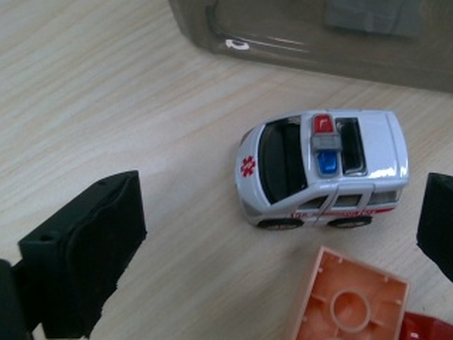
Input: Give me the width of the small white toy ambulance, please. I need it in mm. Number only.
Output: 60
Input: what depth is the small white toy ambulance at
I need it in mm. Number only.
Output: 97
